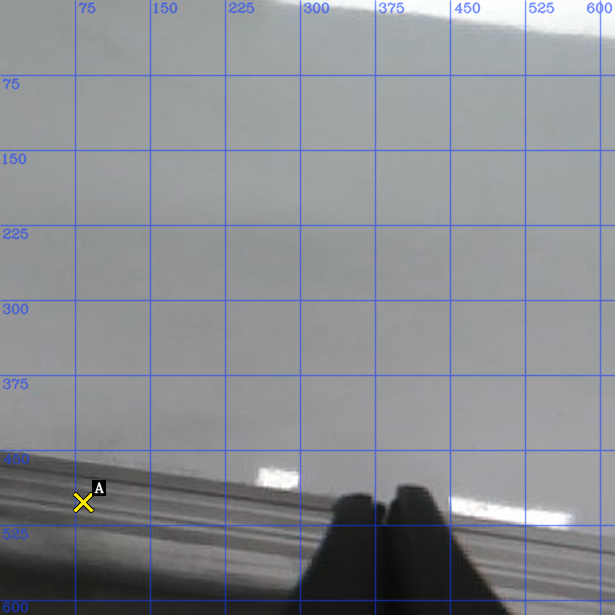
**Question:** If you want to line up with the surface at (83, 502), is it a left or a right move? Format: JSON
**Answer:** {"result": "left"}

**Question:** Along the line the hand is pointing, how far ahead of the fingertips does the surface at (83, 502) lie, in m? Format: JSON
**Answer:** {"result_m": 0.044}

